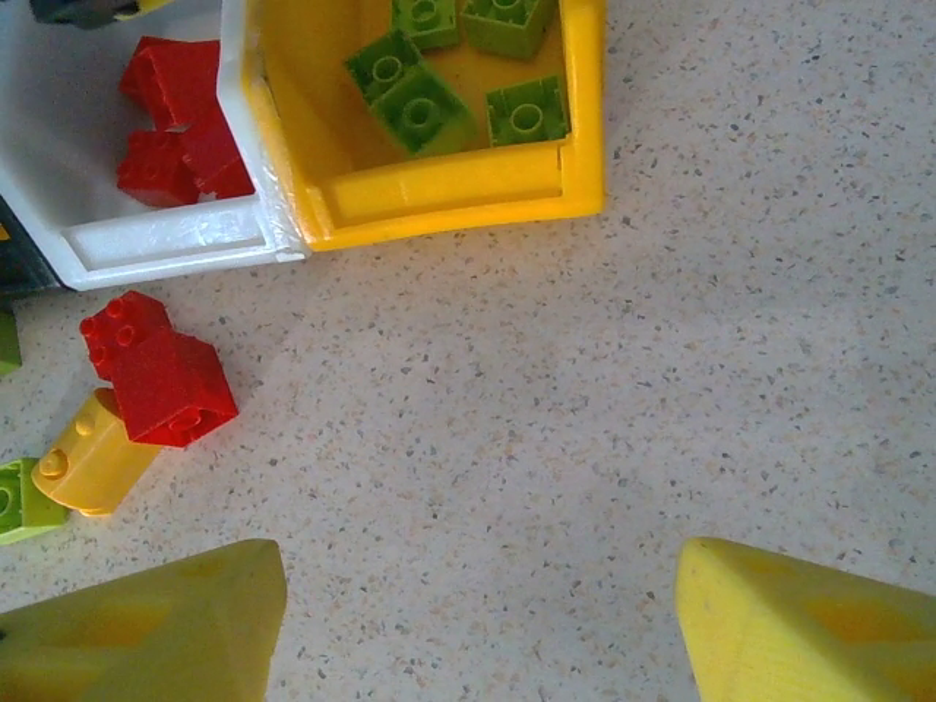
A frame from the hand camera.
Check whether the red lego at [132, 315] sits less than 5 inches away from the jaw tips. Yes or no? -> no
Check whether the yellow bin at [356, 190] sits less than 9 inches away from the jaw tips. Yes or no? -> yes
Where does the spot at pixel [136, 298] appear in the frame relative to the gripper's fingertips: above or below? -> above
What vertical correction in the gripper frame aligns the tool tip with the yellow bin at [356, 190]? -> 1.3 inches up
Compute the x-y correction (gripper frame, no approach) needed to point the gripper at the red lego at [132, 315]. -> 6.2 inches left; 1.0 inches down
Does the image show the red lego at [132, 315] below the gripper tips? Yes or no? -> no
